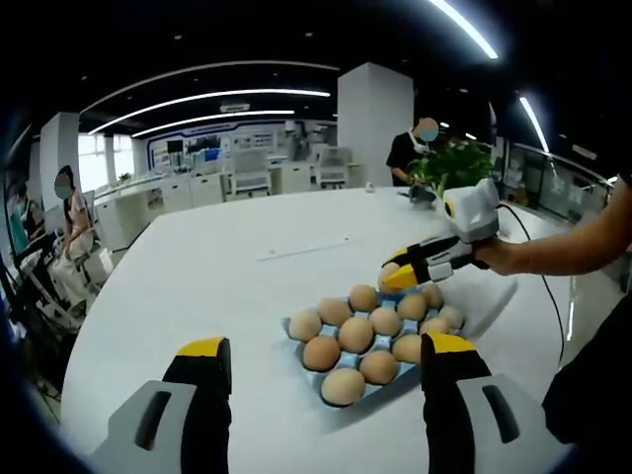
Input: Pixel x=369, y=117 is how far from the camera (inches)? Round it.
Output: Approx. 109 in.
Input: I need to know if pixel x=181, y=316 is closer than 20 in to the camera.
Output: Yes.
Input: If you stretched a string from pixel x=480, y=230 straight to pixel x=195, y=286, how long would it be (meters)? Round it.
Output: Approx. 0.48 m.
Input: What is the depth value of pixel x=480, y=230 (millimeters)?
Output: Approx. 207 mm.
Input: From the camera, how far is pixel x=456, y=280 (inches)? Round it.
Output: Approx. 15 in.
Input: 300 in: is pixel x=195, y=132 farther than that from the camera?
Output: No.
